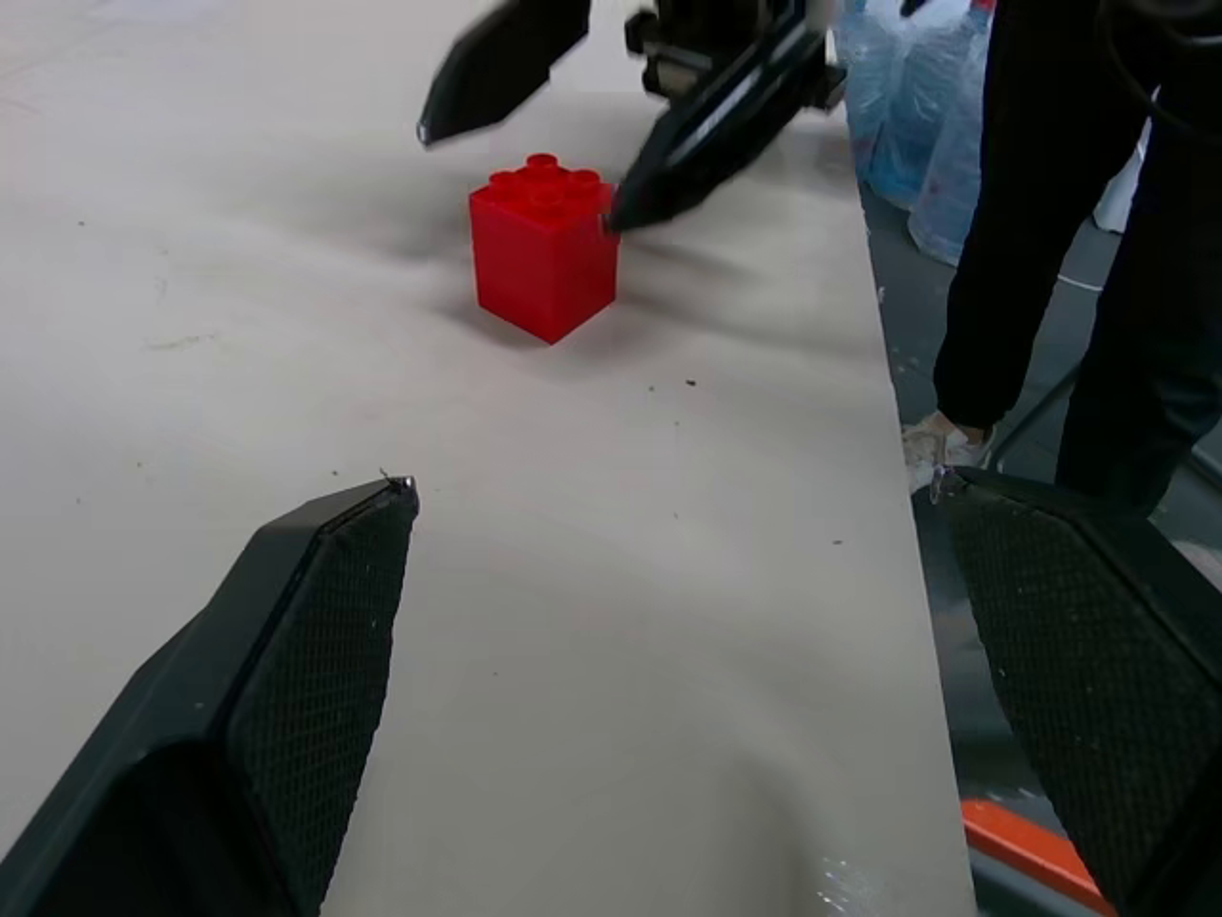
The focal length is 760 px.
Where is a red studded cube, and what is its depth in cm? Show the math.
Position in the image: (545, 253)
Edge pixels: (539, 155), (553, 342)
Size in the image = √((553 - 539)² + (342 - 155)²) = 188 px
True size ≈ 5.4 cm
Depth = focal length · true size / size in the image = 760 · 5.4 / 188 = 21.8 cm
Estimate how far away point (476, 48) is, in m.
0.226
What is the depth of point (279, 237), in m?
0.258
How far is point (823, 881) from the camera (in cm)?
12.3
